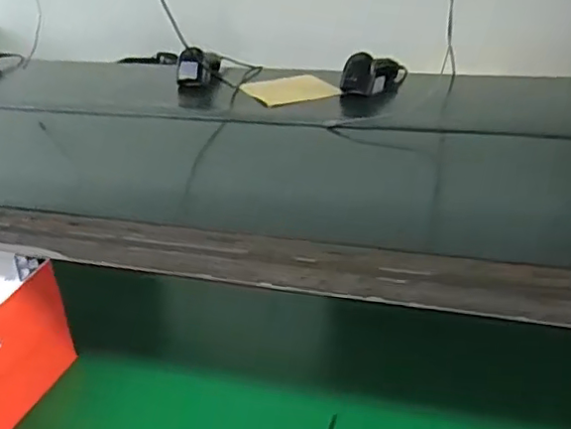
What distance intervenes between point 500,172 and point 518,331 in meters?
0.716

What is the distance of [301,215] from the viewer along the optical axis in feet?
4.475

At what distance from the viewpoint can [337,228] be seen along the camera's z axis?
135.7 centimetres

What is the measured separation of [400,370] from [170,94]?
0.848 m

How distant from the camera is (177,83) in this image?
137.7cm

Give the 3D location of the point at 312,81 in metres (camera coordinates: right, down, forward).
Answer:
(0.061, -0.297, 1.343)

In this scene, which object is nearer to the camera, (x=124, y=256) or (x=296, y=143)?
(x=124, y=256)

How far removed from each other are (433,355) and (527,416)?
0.248 meters

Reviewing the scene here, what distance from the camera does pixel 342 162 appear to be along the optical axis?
4.377 ft

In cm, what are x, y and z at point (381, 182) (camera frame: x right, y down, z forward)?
(21.2, -7.1, 132.5)

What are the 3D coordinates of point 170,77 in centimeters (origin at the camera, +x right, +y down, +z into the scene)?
(-26.8, -31.6, 138.8)

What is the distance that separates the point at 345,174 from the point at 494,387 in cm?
55.7

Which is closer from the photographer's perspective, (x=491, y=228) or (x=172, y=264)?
(x=172, y=264)

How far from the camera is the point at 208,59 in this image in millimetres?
1355

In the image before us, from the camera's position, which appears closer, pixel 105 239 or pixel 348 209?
pixel 105 239

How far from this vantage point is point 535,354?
1.201 metres

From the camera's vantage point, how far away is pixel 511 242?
1873 mm

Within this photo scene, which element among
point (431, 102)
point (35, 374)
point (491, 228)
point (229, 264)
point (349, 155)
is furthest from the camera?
point (491, 228)

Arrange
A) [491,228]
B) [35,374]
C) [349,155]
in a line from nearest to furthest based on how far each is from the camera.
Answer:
[35,374], [349,155], [491,228]

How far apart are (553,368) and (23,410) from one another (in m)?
0.999

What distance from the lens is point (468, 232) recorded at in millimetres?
1917

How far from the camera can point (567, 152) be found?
5.583ft

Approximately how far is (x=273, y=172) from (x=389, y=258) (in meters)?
0.701
